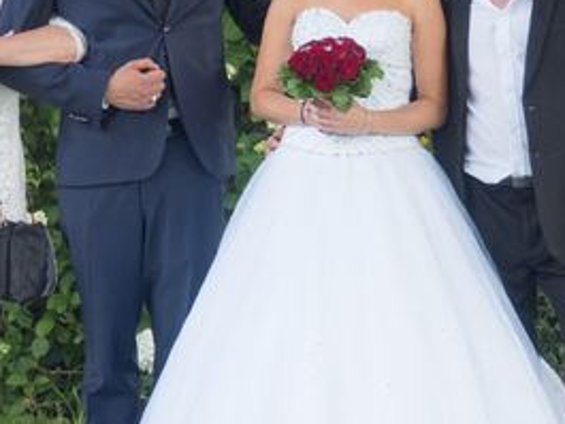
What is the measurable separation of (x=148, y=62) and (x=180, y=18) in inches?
9.0

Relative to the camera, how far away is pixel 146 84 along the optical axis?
5.95 meters

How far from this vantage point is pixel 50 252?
20.1 feet

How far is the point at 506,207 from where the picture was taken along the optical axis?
5845mm

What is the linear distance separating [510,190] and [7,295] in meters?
1.50

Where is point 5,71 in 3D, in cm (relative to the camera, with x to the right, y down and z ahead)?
(-82, -41, 613)

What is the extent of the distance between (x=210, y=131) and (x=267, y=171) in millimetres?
278

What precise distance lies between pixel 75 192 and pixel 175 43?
53 centimetres

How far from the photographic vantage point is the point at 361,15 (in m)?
5.90

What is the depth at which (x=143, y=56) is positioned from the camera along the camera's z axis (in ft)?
20.0

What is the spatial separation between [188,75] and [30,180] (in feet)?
11.1

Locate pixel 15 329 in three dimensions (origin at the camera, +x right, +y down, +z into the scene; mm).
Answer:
(-1174, 516, 9180)

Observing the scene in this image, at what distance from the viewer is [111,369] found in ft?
20.2

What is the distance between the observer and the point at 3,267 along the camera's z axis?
6.08 metres

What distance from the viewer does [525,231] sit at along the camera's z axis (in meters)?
5.83

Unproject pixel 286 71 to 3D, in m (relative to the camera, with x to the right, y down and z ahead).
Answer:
(0.01, -0.39, 5.81)

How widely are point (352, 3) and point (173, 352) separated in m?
1.12

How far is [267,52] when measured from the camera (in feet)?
19.8
